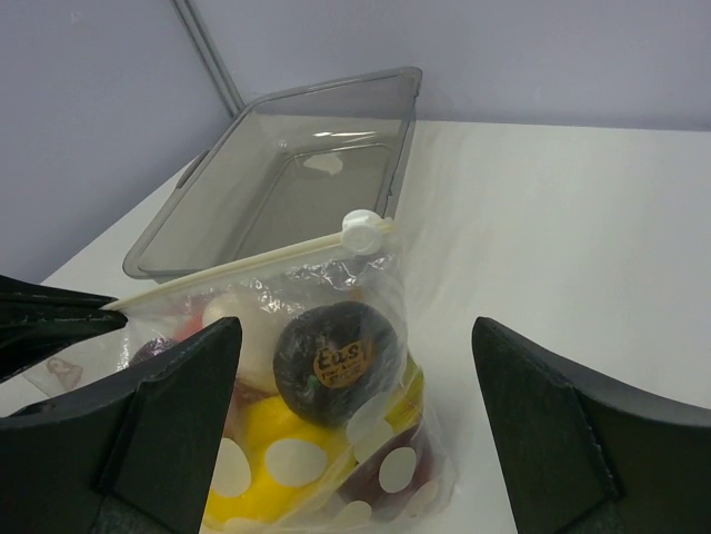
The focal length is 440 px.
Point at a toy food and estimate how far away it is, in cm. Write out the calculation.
Location: (337, 358)
Edge pixels: (285, 398), (385, 319)
Apparent size = sqrt((385 - 285)**2 + (398 - 319)**2) = 127 px
Real size ~ 6.0 cm
Distance = focal length * real size / apparent size = 440 * 6.0 / 127 = 20.8 cm
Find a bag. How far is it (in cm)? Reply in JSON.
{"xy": [331, 447], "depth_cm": 21.2}
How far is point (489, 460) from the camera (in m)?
0.324
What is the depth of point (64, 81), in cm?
68.4
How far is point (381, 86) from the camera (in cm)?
66.4
